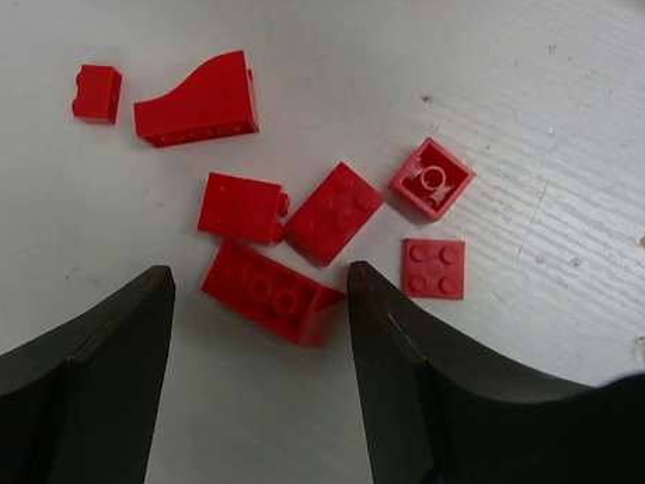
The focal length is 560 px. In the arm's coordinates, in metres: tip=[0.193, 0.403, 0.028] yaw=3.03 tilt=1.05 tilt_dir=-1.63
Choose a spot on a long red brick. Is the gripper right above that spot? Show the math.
Long red brick: pixel (269, 292)
Spot straight below the gripper: (259, 276)
Offset right in the picture ≈ 0.004 m
Offset up in the picture ≈ -0.005 m
Picture right, in the arm's axes = (cos(yaw), sin(yaw)) = (cos(3.03), sin(3.03)) = (-0.994, 0.111)
Picture up, in the arm's axes = (-sin(yaw), cos(yaw)) = (-0.111, -0.994)
Move = offset right × picture right + offset up × picture up = 0.004 × (-0.994, 0.111) + (-0.005) × (-0.111, -0.994) = (-0.003, 0.005) m
New position = tip + move = (0.193, 0.403) + (-0.003, 0.005) = (0.190, 0.408) m
Length of the move = √((-0.003)² + 0.005²) = 0.006 m
Lined up (within 0.02 m)? 0.006 < 0.02, so yes
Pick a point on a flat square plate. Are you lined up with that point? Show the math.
Flat square plate: pixel (435, 267)
Spot straight below the gripper: (259, 276)
Offset right in the picture ≈ 0.047 m
Offset up in the picture ≈ 0.001 m
Picture right, in the arm's axes = (cos(yaw), sin(yaw)) = (cos(3.03), sin(3.03)) = (-0.994, 0.111)
Picture up, in the arm's axes = (-sin(yaw), cos(yaw)) = (-0.111, -0.994)
Move = offset right × picture right + offset up × picture up = 0.047 × (-0.994, 0.111) + 0.001 × (-0.111, -0.994) = (-0.047, 0.004) m
New position = tip + move = (0.193, 0.403) + (-0.047, 0.004) = (0.146, 0.407) m
Length of the move = √((-0.047)² + 0.004²) = 0.047 m
Lined up (within 0.02 m)? 0.047 ≥ 0.02, so no
